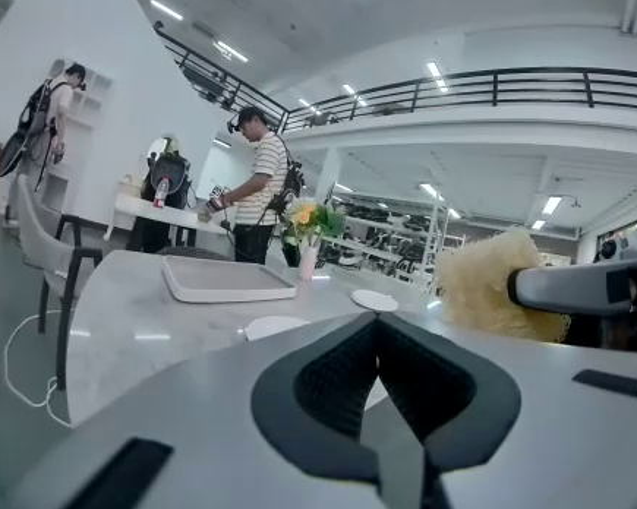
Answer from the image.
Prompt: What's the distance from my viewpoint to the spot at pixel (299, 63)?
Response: Approximately 4.60 m.

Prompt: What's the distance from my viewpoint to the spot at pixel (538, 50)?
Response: Approximately 1.31 m.

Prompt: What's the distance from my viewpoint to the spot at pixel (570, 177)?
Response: Approximately 1.98 m.

